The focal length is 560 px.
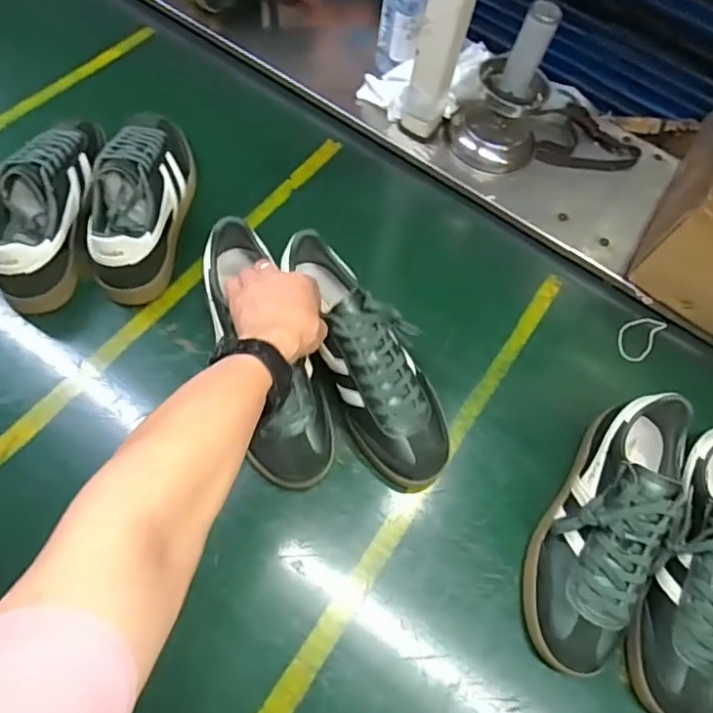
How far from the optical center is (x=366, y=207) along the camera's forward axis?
81.9 cm

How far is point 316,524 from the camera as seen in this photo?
1.788ft

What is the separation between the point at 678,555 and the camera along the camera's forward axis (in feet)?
1.675

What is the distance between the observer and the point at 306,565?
0.527 m

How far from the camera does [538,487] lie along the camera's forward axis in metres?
0.595

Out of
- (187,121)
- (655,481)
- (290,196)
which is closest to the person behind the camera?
(655,481)

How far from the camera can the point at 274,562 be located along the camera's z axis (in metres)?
0.524

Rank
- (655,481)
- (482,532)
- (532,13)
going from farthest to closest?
(532,13), (482,532), (655,481)

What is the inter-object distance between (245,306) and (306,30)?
67.2 cm

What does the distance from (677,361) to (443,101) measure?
1.434 feet

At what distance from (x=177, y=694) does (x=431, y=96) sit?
0.697 m

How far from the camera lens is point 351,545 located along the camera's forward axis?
539 mm

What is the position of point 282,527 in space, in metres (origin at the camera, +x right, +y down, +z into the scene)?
(-0.071, 0.164, 0.538)

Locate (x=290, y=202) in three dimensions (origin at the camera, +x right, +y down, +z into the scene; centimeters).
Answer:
(-8.7, -20.2, 73.7)

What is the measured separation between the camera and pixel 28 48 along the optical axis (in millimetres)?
1120

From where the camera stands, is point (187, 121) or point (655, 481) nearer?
point (655, 481)

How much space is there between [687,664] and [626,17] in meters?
1.783

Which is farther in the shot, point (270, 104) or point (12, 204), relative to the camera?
point (270, 104)

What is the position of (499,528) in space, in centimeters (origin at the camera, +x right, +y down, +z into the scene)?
(14.4, 17.3, 56.4)

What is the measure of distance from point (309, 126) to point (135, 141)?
1.019 ft

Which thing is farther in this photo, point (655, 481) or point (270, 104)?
point (270, 104)

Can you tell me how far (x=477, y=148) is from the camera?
0.774 m

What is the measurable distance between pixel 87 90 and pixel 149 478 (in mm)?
713
